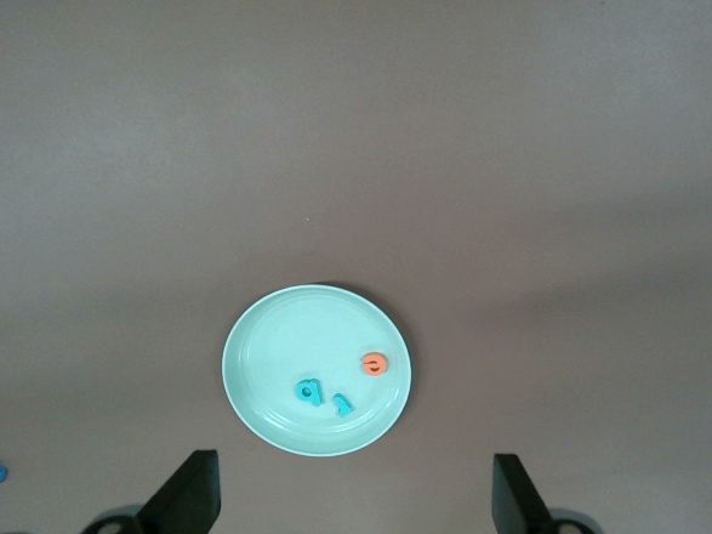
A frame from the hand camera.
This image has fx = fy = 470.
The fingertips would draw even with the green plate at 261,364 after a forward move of 14 inches.
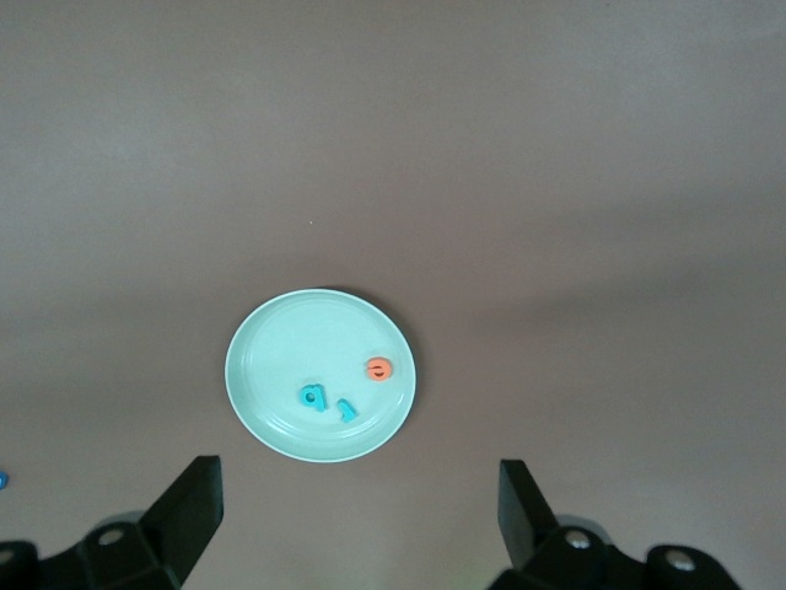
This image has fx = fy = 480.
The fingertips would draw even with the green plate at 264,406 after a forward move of 14 inches.
